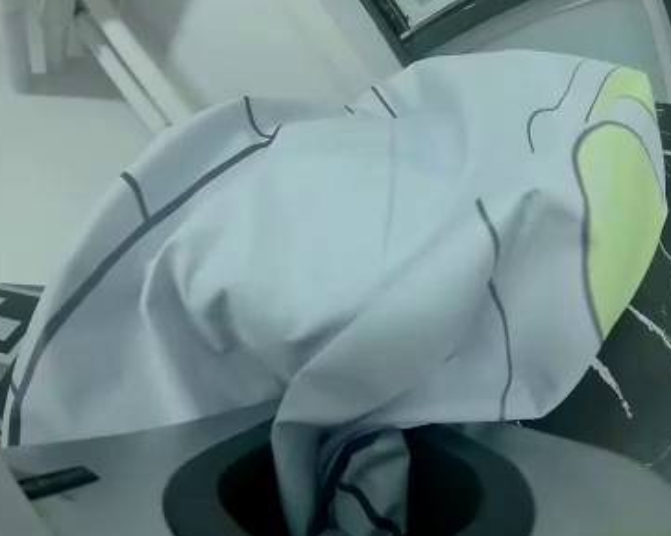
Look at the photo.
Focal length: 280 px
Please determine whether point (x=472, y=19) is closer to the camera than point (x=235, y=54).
Yes

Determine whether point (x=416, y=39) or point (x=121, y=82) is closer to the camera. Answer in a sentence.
Point (x=416, y=39) is closest.

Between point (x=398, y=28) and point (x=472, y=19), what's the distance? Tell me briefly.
Around 24.9 cm, point to point.

